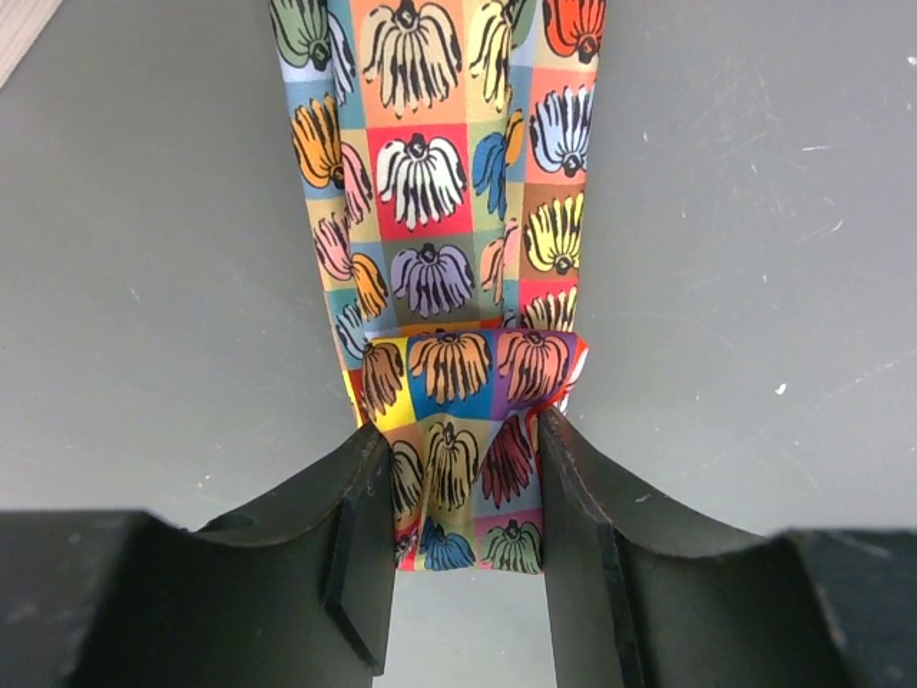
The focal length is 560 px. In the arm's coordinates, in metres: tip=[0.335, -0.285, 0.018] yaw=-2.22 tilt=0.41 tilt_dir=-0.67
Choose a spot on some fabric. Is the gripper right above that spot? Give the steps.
Fabric: pixel (440, 115)
Spot straight below the gripper: (469, 416)
Error right in the picture ≈ -0.004 m
Error up in the picture ≈ 0.076 m
Picture right, in the arm's axes = (cos(yaw), sin(yaw)) = (cos(-2.22), sin(-2.22)) = (-0.605, -0.797)
Picture up, in the arm's axes = (-sin(yaw), cos(yaw)) = (0.797, -0.605)
Move = error right × picture right + error up × picture up = -0.004 × (-0.605, -0.797) + 0.076 × (0.797, -0.605) = (0.063, -0.043) m
New position = tip + move = (0.335, -0.285) + (0.063, -0.043) = (0.398, -0.328) m
Distance to move = √(0.063² + (-0.043)²) = 0.076 m
Lined up (within 0.02 m)? 0.076 ≥ 0.02, so no
